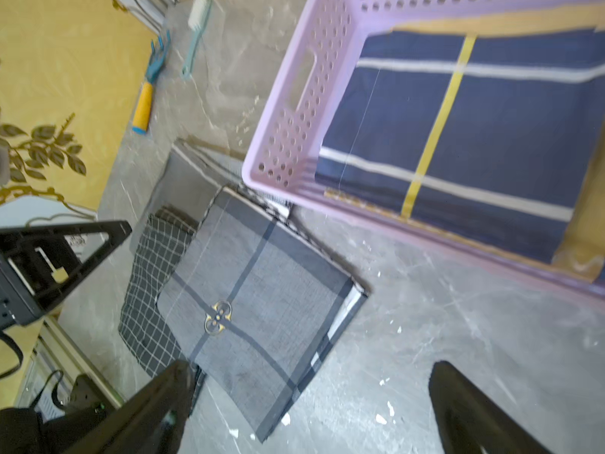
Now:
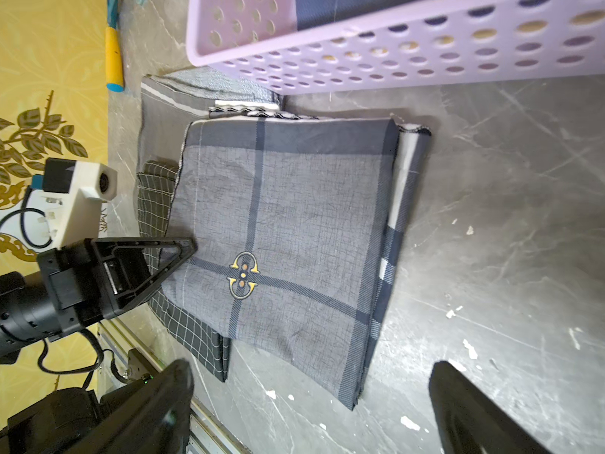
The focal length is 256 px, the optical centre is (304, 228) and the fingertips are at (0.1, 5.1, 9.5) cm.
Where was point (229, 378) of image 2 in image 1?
[195, 415]
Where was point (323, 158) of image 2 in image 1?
[304, 271]
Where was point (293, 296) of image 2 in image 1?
[249, 347]
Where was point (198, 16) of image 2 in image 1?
[257, 150]
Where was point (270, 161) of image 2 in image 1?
[269, 250]
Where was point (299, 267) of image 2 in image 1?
[261, 329]
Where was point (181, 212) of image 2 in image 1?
[193, 248]
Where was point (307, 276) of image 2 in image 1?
[264, 338]
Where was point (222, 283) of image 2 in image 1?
[200, 316]
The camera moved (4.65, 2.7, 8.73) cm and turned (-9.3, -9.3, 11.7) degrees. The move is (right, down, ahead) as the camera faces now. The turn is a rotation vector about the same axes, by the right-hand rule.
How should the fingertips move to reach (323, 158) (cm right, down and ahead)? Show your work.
Match in image 1: (304, 271)
Lens distortion: small, but non-square pixels can throw off triangulation
Estimated depth ≈ 19.9 cm
Right of the camera ≈ 1.5 cm
Down from the camera ≈ -5.0 cm
From the fingertips = (right, down, depth) − fingertips = (1.5, -5.0, 19.9) − (0.1, 5.1, 9.5) = (1.4, -10.1, 10.4) cm
Would the fingertips close on that exact spot? no
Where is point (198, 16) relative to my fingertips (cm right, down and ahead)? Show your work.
Match in image 1: (257, 150)
Lens distortion: small
Without the rotation = (257, 150) rotated by (9.3, 9.3, -11.7) degrees = (278, 112)
Shift in y = 112 − 16 = 96 px
Pixels from centre = 112 − 228 = -116 px
Depth = (focal length × move down − pixels from centre × move ahead) ÷ shift = (256 × 2.7 − (-116) × 8.73) ÷ 96 = (691.2 − (-1012.68)) ÷ 96 = 1703.88 ÷ 96 = 17.7 cm
Right of the camera ≈ -7.4 cm
Down from the camera ≈ -13.7 cm
From the fingertips = (right, down, depth) − fingertips = (-7.4, -13.7, 17.7) − (0.1, 5.1, 9.5) = (-7.5, -18.8, 8.2) cm
Would the fingertips close on that exact spot? no
